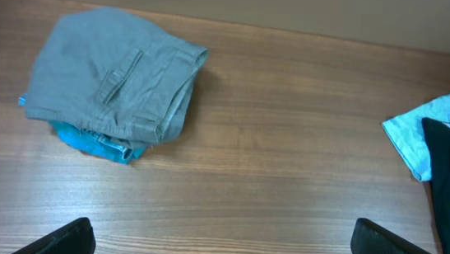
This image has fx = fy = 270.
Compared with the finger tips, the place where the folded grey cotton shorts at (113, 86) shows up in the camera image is higher.
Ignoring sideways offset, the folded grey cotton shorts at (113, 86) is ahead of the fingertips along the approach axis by 0.380 m.
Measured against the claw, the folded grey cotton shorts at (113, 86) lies left.
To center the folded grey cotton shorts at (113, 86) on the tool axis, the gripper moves 0.194 m to the left and 0.052 m down.
